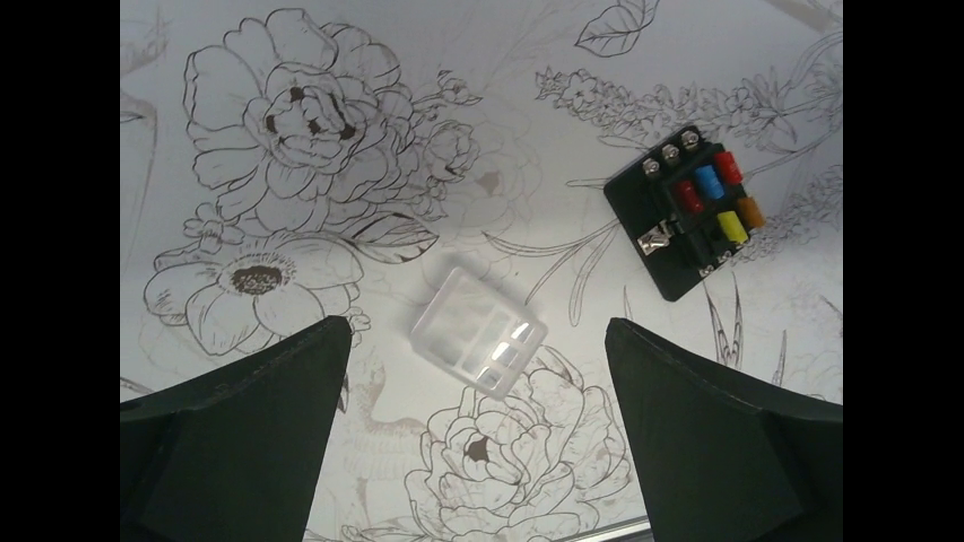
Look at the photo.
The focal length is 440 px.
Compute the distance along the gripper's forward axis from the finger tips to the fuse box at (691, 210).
Looks like 100 mm.
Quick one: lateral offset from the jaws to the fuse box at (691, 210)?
Approximately 122 mm to the right.
